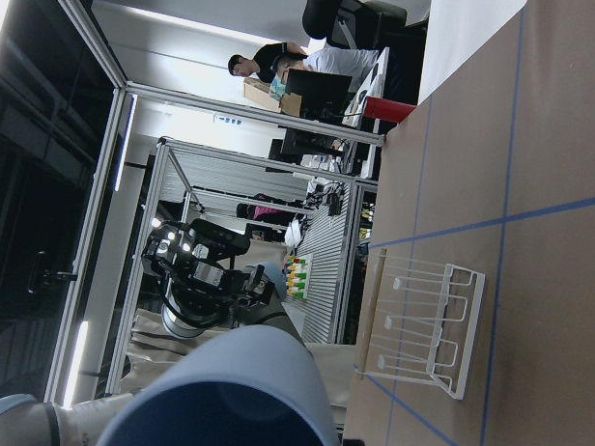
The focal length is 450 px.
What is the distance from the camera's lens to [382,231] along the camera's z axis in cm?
142.6

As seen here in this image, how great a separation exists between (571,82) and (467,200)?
0.303 metres

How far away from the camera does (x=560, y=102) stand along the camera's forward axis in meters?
0.657

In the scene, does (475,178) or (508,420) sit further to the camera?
(475,178)

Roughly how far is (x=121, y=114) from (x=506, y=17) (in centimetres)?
114.6

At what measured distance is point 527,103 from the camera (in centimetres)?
74.1

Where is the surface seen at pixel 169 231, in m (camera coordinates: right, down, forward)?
(-0.179, 0.011, 0.624)

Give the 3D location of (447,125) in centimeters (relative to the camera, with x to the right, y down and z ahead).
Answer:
(35.7, -23.3, 105.9)

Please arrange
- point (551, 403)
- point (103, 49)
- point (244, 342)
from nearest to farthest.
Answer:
point (244, 342) → point (551, 403) → point (103, 49)

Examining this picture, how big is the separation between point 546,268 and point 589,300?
0.094 m

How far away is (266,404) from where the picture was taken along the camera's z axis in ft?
0.744

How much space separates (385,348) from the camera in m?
1.190

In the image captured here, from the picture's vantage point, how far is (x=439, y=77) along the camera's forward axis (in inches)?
52.86

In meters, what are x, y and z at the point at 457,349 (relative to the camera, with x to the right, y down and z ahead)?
(0.296, 0.235, 0.825)

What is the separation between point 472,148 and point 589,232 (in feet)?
1.275

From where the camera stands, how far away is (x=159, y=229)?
62.7 cm

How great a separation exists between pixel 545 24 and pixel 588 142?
26.3 centimetres

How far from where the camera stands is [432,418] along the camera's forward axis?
2.881ft

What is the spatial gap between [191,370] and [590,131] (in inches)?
25.04

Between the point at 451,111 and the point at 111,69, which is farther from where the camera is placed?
the point at 111,69

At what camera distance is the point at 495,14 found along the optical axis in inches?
39.90

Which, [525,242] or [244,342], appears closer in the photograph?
[244,342]

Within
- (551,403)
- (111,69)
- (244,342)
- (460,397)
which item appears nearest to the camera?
(244,342)
